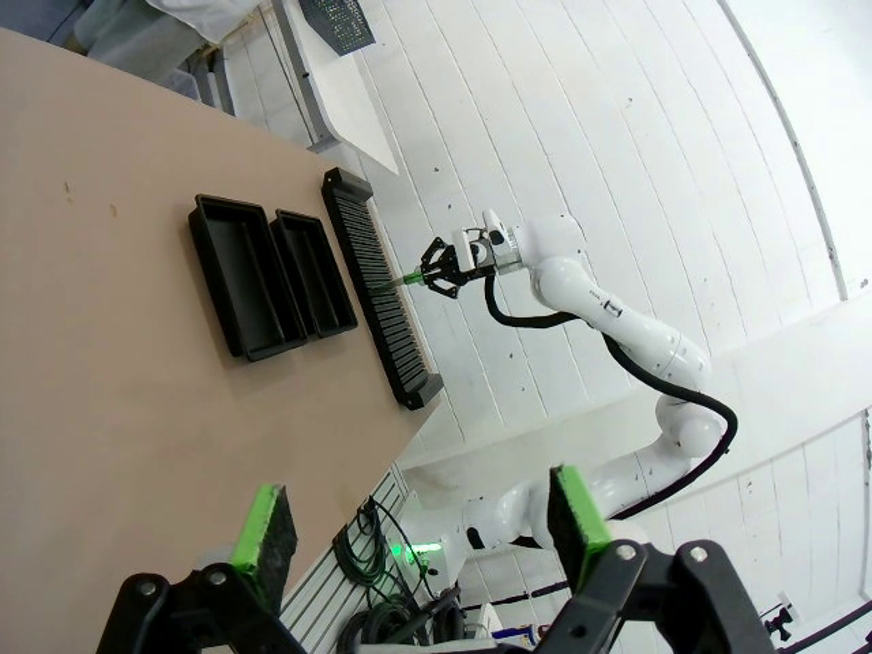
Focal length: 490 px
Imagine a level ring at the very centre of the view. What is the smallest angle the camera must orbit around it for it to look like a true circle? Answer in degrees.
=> 76
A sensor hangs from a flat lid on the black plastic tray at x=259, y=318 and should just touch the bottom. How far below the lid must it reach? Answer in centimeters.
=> 3
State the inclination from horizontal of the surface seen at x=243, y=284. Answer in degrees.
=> 1
